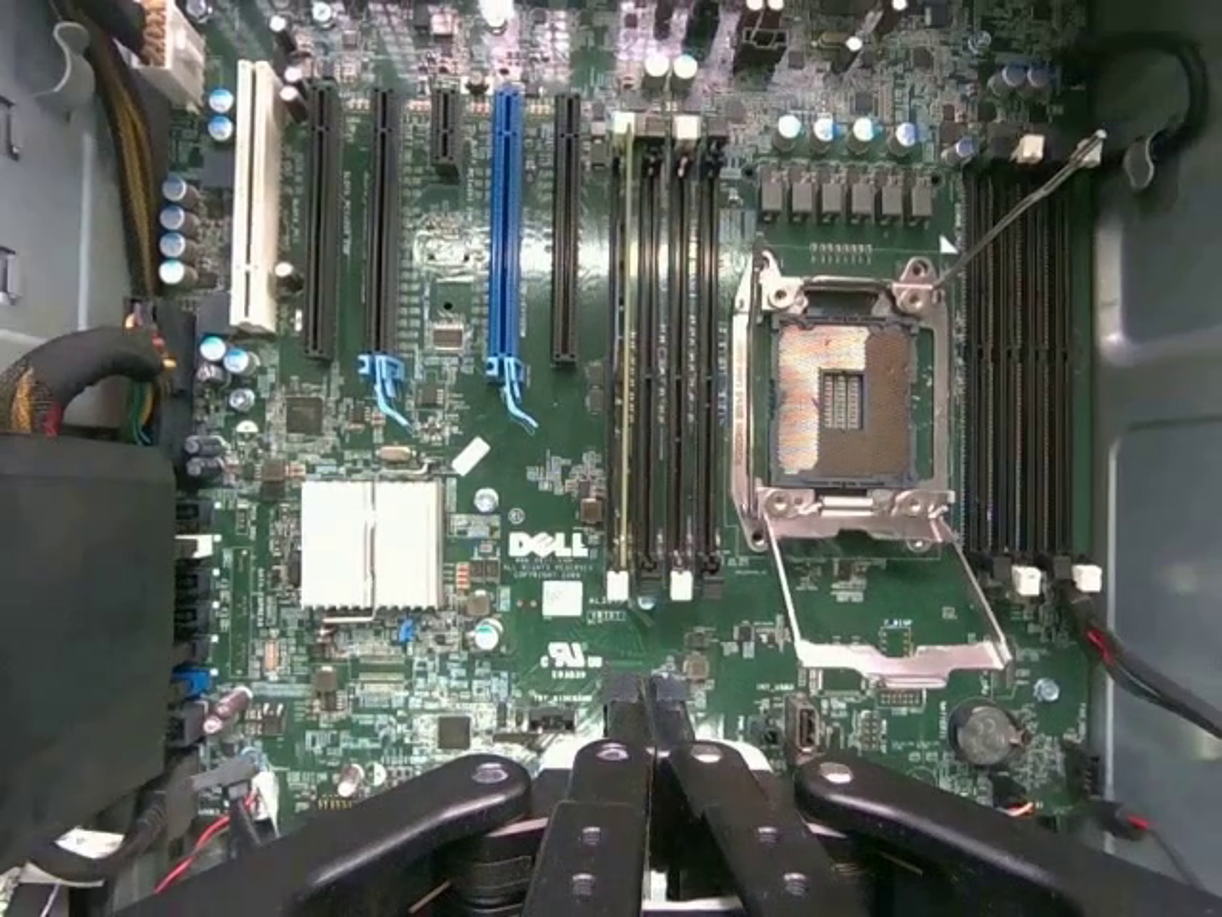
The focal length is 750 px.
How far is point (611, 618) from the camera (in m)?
0.256
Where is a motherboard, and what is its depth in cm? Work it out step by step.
Location: (600, 386)
Opposite edges: (195, 414), (1087, 414)
Span in pixels = 1087 - 195 = 892 px
Real span ≈ 30.8 cm
Distance from the camera = focal length · real span / span in pixels = 750 · 30.8 / 892 = 25.9 cm
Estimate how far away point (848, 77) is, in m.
0.263
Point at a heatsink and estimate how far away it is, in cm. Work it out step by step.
Location: (371, 533)
Opposite edges: (302, 552), (440, 552)
Span in pixels = 440 - 302 = 138 px
Real span ≈ 4.4 cm
Distance from the camera = focal length · real span / span in pixels = 750 · 4.4 / 138 = 23.9 cm
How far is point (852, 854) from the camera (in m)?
0.096
